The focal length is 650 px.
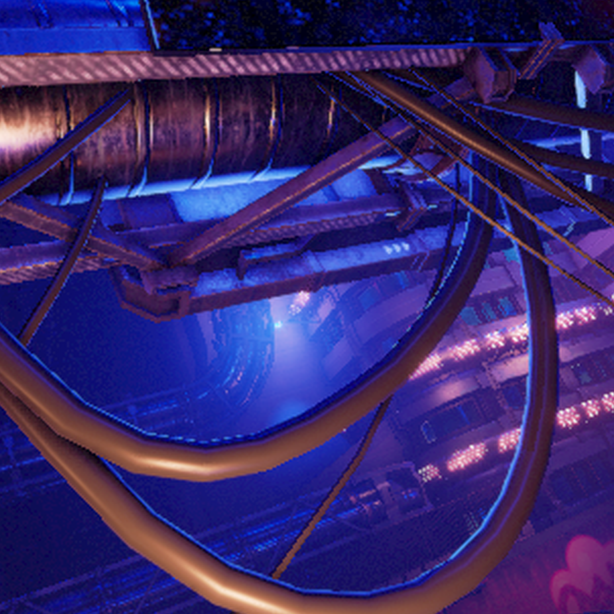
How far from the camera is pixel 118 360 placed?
172 feet

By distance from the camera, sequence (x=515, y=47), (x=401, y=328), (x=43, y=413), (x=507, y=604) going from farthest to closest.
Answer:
(x=401, y=328) → (x=507, y=604) → (x=515, y=47) → (x=43, y=413)

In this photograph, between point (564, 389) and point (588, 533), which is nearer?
point (588, 533)

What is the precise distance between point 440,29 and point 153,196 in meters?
2.54

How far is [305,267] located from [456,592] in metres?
3.51

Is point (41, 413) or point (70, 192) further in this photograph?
point (70, 192)

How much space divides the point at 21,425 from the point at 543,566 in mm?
29487

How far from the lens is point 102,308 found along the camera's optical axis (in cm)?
6056

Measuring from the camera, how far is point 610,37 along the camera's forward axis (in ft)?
16.3

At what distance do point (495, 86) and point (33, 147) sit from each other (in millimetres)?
2974

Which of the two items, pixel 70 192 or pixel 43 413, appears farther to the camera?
pixel 70 192

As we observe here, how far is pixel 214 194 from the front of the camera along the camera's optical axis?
21.1ft

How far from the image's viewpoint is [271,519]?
83.1 feet

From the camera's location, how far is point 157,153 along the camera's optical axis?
14.2 feet

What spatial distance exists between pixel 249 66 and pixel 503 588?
28.0 m

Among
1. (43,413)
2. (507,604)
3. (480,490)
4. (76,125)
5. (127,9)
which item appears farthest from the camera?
(480,490)

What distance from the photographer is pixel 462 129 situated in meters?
4.27

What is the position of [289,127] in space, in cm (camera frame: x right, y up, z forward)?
(-14, 130, 472)

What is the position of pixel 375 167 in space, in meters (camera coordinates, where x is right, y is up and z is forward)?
(0.61, 1.28, 6.05)

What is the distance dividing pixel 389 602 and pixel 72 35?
331 cm

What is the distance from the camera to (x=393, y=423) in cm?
3379

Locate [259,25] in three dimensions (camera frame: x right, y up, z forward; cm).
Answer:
(-28, 157, 362)

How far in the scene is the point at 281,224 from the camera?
5.61 m
